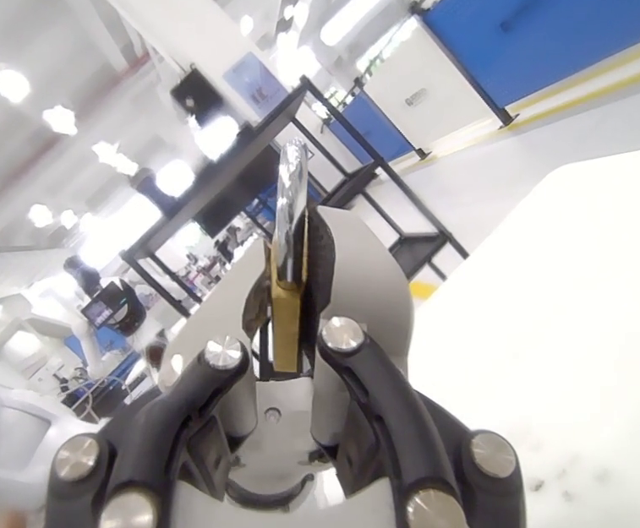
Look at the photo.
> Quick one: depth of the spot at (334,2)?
about 549.3 cm
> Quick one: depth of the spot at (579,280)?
about 43.8 cm
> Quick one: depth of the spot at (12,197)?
about 464.5 cm
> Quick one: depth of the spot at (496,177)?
about 256.9 cm
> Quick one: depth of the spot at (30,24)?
about 324.1 cm
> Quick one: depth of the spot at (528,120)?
about 285.3 cm
